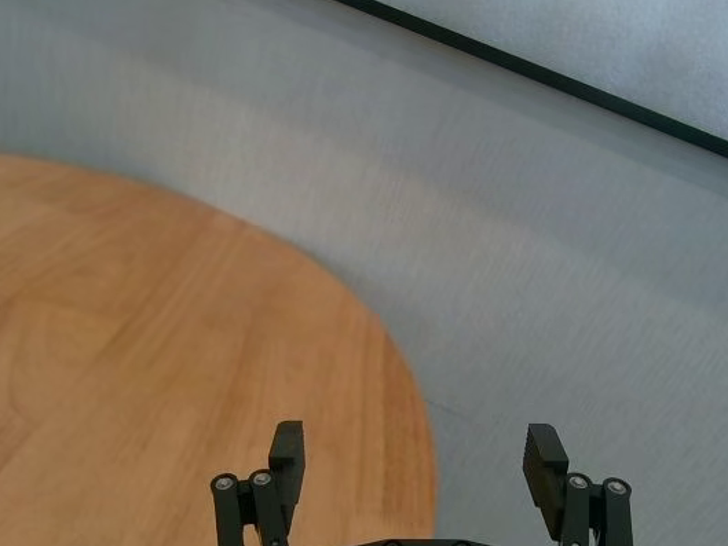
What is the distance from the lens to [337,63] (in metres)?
0.513

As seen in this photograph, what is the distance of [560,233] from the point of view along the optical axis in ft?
1.660

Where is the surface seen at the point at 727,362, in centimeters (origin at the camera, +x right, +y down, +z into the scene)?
(34.6, 8.5, 50.0)

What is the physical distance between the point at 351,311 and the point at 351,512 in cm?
22.4

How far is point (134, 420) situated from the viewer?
318 mm

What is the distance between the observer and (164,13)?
1.788 feet

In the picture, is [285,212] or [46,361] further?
[285,212]

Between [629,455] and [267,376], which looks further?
[629,455]

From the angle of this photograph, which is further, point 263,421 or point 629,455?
point 629,455

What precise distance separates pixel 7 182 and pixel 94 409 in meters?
0.307

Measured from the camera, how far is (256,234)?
58.2 cm

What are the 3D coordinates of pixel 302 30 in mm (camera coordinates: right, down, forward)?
(-57, -224, 512)

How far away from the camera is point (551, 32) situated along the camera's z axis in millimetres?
435

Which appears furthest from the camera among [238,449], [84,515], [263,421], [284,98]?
[284,98]

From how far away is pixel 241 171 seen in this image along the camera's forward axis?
584 millimetres

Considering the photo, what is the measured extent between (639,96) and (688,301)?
19.6 cm

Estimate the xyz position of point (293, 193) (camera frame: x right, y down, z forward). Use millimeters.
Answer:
(-73, -83, 575)

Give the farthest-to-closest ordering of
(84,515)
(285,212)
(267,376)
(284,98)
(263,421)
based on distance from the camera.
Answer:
1. (285,212)
2. (284,98)
3. (267,376)
4. (263,421)
5. (84,515)

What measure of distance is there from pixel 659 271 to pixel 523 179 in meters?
0.152

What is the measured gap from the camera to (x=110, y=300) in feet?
1.341

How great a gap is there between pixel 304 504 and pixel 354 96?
0.369 metres

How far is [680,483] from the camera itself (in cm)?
56.1

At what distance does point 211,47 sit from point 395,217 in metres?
0.247
